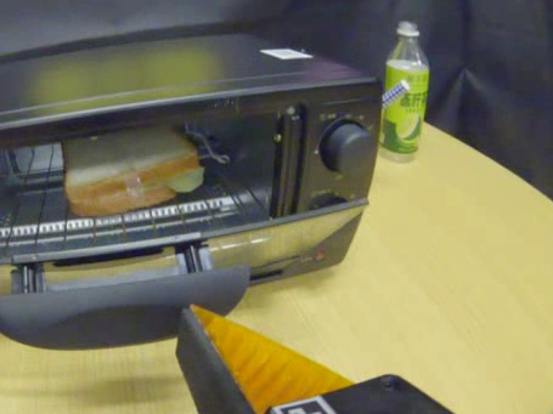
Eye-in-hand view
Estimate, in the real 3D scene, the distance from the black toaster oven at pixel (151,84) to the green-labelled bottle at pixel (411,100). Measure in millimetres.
~360 mm
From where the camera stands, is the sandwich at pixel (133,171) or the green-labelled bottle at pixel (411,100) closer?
The sandwich
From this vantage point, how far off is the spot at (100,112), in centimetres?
~18.1 cm
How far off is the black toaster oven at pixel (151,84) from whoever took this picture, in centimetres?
~22.4 cm
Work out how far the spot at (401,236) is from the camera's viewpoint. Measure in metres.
~0.404 m
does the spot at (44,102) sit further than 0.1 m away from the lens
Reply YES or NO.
YES
